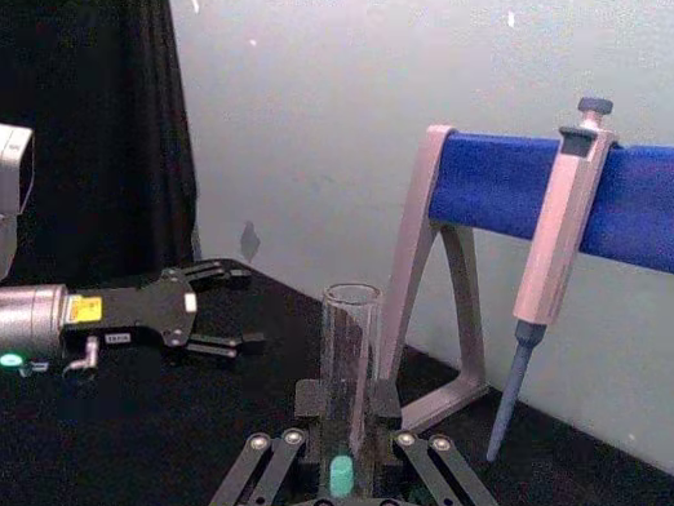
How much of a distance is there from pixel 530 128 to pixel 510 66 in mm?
59

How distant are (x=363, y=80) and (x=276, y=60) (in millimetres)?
183

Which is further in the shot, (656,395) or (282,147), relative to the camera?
(282,147)

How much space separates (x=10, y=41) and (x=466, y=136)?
0.80 metres

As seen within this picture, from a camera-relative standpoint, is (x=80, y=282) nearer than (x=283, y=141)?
No

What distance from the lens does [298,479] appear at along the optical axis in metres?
0.13

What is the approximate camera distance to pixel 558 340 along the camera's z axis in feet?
1.55

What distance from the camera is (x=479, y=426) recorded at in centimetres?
47.5

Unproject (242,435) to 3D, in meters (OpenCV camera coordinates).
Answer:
(-0.085, 0.163, 0.458)

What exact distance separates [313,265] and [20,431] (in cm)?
42.0

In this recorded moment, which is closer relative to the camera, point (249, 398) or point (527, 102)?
point (527, 102)

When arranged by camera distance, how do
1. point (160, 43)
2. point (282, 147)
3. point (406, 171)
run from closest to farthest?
1. point (406, 171)
2. point (282, 147)
3. point (160, 43)

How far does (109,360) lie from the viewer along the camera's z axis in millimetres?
579

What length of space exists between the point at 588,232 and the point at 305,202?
18.84 inches

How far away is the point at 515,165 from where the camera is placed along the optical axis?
0.35 meters

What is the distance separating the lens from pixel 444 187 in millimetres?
393

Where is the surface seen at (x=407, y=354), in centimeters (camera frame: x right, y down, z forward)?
(8.2, 11.8, 60.3)

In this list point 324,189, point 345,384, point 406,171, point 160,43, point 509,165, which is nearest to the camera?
point 345,384

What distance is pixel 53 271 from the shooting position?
933 millimetres

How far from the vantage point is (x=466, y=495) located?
121 millimetres

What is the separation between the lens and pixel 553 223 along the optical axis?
0.972 ft

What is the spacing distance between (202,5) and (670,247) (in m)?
0.81

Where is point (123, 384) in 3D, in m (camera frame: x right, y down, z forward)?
(-0.226, 0.139, 0.535)
